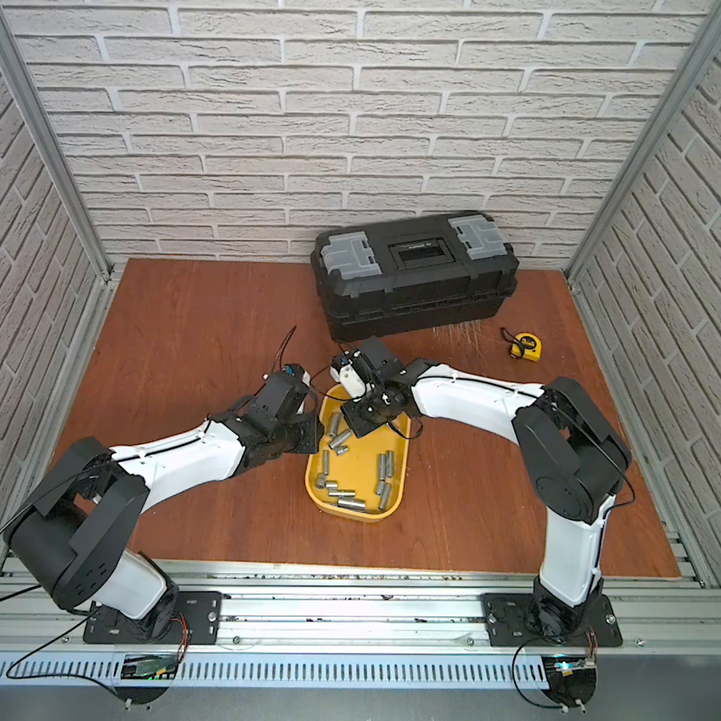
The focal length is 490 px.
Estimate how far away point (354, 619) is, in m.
0.77
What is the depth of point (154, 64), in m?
0.89
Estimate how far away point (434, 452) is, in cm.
93.6
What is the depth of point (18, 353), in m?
0.92
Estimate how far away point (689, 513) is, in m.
0.89
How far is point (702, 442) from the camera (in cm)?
85.7
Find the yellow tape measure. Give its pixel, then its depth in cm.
(525, 345), 106.0 cm
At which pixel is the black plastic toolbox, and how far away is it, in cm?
(384, 281), 97.4 cm
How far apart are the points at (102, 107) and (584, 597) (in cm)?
112.5
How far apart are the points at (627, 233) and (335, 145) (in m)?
0.66
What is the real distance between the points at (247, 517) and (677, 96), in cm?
108.0
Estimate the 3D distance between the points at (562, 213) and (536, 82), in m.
0.35
